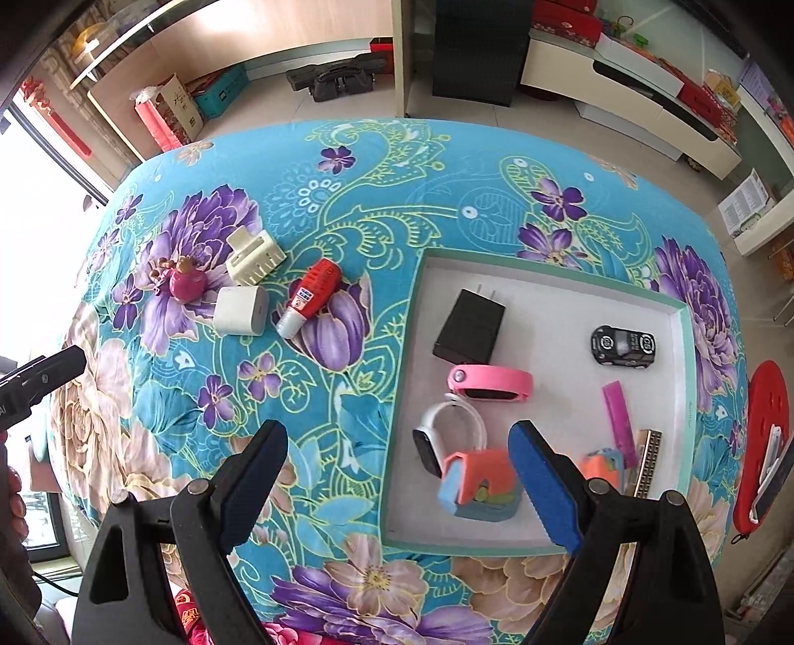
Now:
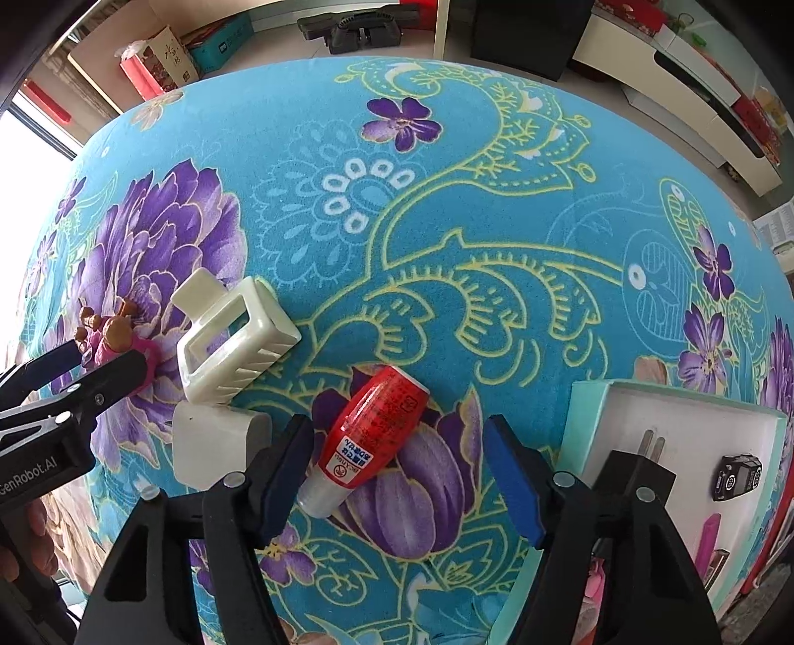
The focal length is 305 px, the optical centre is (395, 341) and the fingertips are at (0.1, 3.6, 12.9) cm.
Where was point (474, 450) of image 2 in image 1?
[367, 300]
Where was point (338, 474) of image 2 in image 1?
[296, 305]
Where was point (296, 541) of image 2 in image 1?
[273, 365]
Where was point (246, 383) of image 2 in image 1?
[259, 279]
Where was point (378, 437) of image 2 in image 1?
[315, 285]
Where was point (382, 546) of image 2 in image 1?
[320, 361]
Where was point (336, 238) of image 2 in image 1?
[304, 215]
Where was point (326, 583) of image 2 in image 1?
[286, 393]
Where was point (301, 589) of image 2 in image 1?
[271, 402]
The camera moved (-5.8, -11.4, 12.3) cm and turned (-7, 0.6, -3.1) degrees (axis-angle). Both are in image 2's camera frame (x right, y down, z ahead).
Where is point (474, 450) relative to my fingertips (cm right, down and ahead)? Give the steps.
In image 1: (367, 300)
Lens distortion: small
With the camera's turn undone = (367, 300) rotated by (7, -0.6, 3.1) degrees = (366, 260)
Shift in y = 260 - 450 = -190 px
Pixels from centre = 260 - 341 = -81 px
Depth = (focal length * move down - pixels from centre * move ahead) / shift = (305 * (-11.4) - (-81) * 12.3) / (-190) = (-3477 - (-996.3)) / (-190) = -2480.7 / (-190) = 13.1 cm
Right of the camera ~ 3.6 cm
Down from the camera ~ 5.1 cm
Offset = (right, down, depth) - fingertips = (3.6, 5.1, 13.1) - (0.1, 3.6, 12.9) = (3.5, 1.5, 0.2) cm
Between the fingers? maybe
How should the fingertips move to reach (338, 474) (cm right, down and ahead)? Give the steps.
In image 1: (296, 305)
Lens distortion: small
With the camera's turn undone = (296, 305) rotated by (7, -0.6, 3.1) degrees = (293, 261)
Shift in y = 261 - 474 = -213 px
Pixels from centre = 261 - 341 = -80 px
Depth = (focal length * move down - pixels from centre * move ahead) / shift = (305 * (-11.4) - (-80) * 12.3) / (-213) = (-3477 - (-984)) / (-213) = -2493 / (-213) = 11.7 cm
Right of the camera ~ -2.4 cm
Down from the camera ~ 5.6 cm
Offset = (right, down, depth) - fingertips = (-2.4, 5.6, 11.7) - (0.1, 3.6, 12.9) = (-2.5, 2.0, -1.2) cm
Between the fingers? maybe
